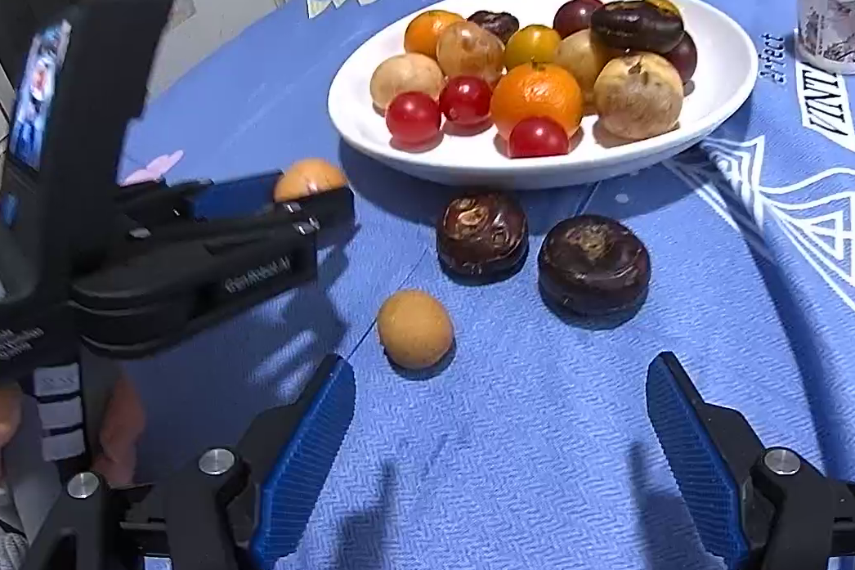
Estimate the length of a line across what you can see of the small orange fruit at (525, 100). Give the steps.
Physical size: about 4.4 cm
Endpoints: (492, 102), (582, 99)
Apparent size = sqrt((582 - 492)^2 + (102 - 99)^2) = 90 px
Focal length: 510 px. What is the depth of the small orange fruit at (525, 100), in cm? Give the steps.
Depth = focal length * physical size / apparent size = 510 * 4.4 / 90 = 24.9 cm
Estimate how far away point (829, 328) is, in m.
0.144
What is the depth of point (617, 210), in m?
0.226
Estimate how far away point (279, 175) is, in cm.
24.1
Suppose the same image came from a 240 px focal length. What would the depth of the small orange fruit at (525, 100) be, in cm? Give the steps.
Depth = focal length * physical size / apparent size = 240 * 4.4 / 90 = 11.7 cm
